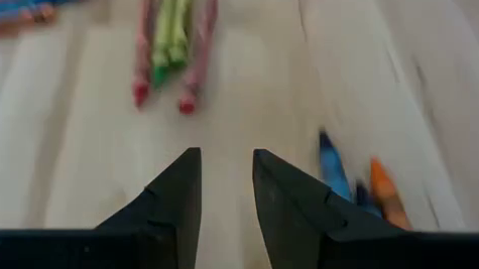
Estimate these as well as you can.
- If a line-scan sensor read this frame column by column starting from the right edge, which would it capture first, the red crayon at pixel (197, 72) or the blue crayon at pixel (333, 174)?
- The blue crayon.
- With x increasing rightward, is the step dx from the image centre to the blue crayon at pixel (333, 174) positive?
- Yes.
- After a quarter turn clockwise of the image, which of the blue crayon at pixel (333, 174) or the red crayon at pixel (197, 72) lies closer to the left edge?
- The blue crayon.
